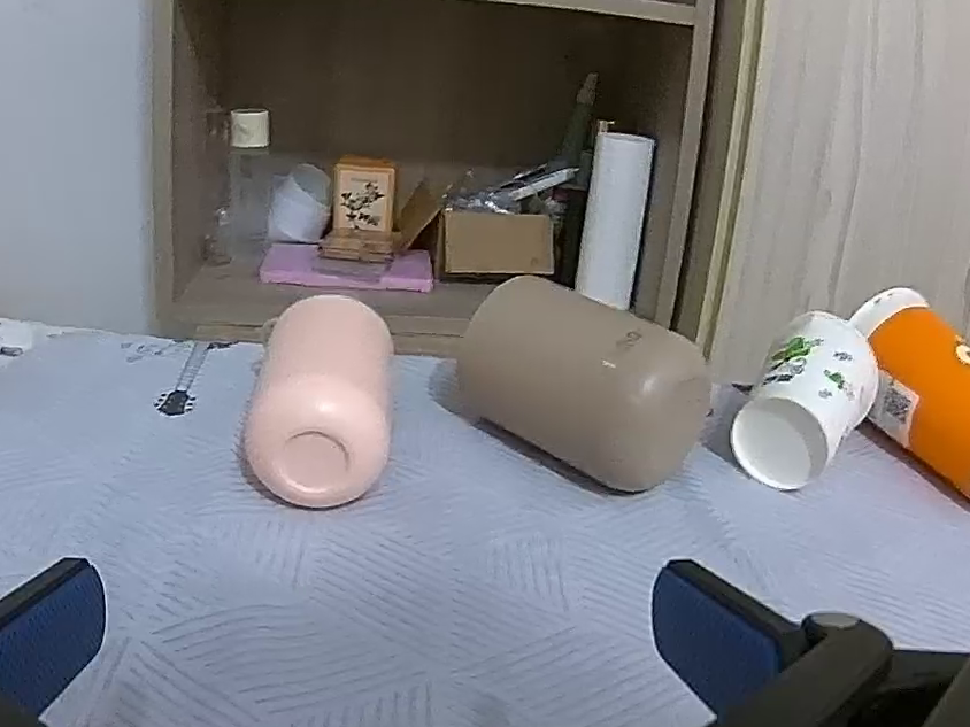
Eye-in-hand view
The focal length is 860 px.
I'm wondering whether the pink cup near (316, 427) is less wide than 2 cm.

No.

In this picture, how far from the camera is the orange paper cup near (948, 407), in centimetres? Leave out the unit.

38.6

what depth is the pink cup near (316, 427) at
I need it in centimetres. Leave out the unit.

33.7

